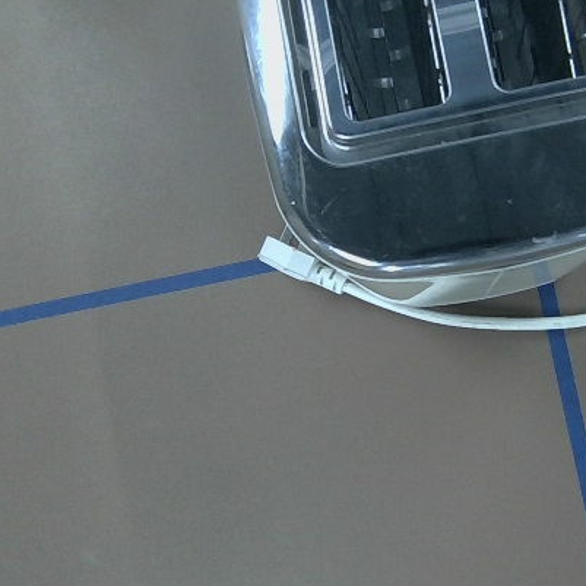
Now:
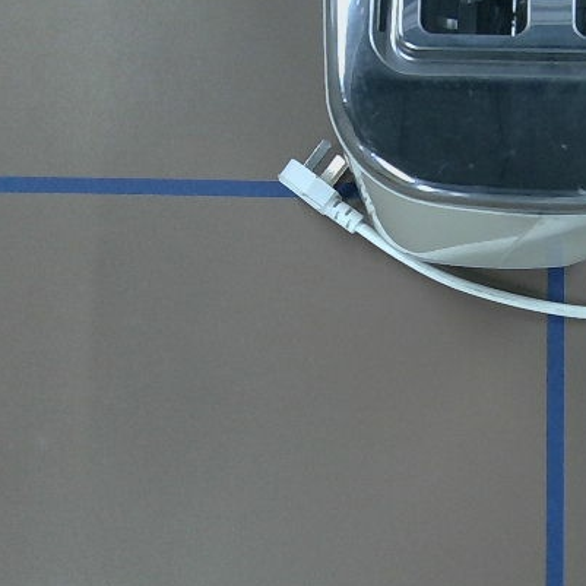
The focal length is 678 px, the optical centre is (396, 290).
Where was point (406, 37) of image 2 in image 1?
[337, 129]
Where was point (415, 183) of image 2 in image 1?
[378, 266]
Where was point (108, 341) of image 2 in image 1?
[132, 447]
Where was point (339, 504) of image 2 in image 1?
[386, 558]
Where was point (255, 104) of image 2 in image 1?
[221, 189]
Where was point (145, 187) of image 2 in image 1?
[135, 292]
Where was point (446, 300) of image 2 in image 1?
[445, 337]
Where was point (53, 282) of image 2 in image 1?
[68, 402]
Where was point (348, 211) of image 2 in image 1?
[331, 274]
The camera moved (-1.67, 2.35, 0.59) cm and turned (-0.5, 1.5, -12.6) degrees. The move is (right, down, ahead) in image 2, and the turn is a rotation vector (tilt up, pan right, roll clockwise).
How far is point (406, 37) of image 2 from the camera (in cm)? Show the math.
In image 1: (337, 129)
Lens distortion: small
Without the rotation = (337, 129) rotated by (0.5, -1.5, 12.6) degrees = (356, 111)
Disparity in y = 111 − 37 = 74 px
Pixels from centre = 111 − 290 = -179 px
Depth = (focal length × move down − pixels from centre × move ahead) / disparity = (678 × 2.35 − (-179) × 0.59) / 74 = (1593.3 − (-105.61)) / 74 = 1698.91 / 74 = 23.0 cm
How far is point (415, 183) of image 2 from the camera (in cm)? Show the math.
In image 1: (378, 266)
Lens distortion: small
Without the rotation = (378, 266) rotated by (0.5, -1.5, 12.6) degrees = (367, 255)
Disparity in y = 255 − 183 = 72 px
Pixels from centre = 255 − 290 = -35 px
Depth = (focal length × move down − pixels from centre × move ahead) / disparity = (678 × 2.35 − (-35) × 0.59) / 72 = (1593.3 − (-20.65)) / 72 = 1613.95 / 72 = 22.4 cm
